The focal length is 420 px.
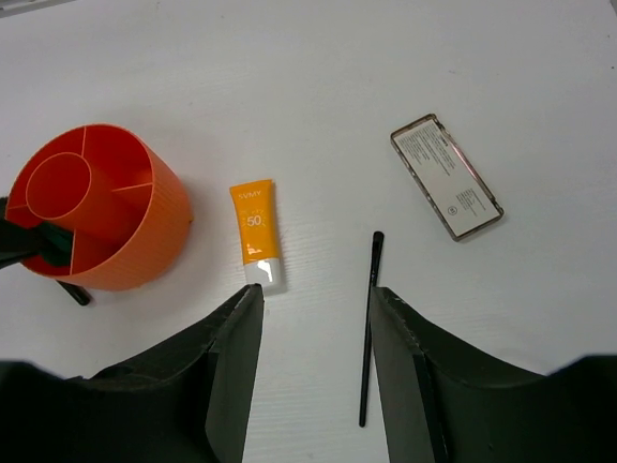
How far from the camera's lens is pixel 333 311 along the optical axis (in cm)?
39.5

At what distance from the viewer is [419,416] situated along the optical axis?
77 millimetres

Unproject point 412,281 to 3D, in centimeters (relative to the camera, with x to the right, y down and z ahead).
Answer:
(9.7, 4.6, 39.0)

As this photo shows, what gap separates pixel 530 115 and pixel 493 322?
0.213m

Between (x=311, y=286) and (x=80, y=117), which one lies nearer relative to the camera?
(x=311, y=286)

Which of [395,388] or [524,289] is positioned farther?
[524,289]

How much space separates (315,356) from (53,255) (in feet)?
0.823

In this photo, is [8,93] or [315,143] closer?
[315,143]

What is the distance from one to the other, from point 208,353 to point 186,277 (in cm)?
36.2

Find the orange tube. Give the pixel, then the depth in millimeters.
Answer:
(256, 233), 416 millimeters

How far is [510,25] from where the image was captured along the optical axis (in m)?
0.459

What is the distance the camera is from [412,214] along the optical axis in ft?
1.348

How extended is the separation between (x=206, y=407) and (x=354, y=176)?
0.370 metres

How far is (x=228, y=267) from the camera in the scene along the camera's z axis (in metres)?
0.429

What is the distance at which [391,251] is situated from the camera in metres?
0.403

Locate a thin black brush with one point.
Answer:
(369, 328)

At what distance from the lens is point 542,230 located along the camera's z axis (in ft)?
1.255

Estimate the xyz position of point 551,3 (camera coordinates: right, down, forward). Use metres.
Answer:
(0.267, -0.251, 0.458)

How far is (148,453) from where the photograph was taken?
0.193 feet

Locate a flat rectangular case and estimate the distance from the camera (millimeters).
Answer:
(447, 176), 405 millimeters
